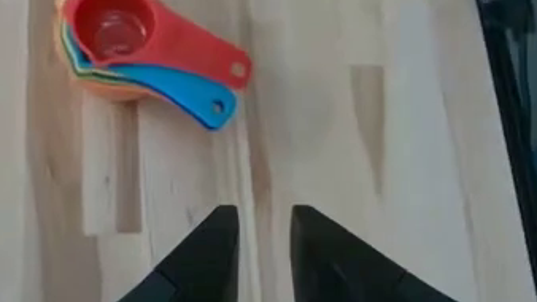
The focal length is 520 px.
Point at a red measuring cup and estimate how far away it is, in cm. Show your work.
Position in the image: (132, 32)
Edge pixels: (66, 17), (232, 44)
Size in pixels = sqrt((232 - 66)**2 + (44 - 17)**2) = 168 px
Physical size ~ 11.9 cm
Depth = focal length * physical size / size in pixels = 520 * 11.9 / 168 = 36.8 cm
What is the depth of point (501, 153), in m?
0.45
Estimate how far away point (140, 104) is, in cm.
42.2
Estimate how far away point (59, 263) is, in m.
0.39
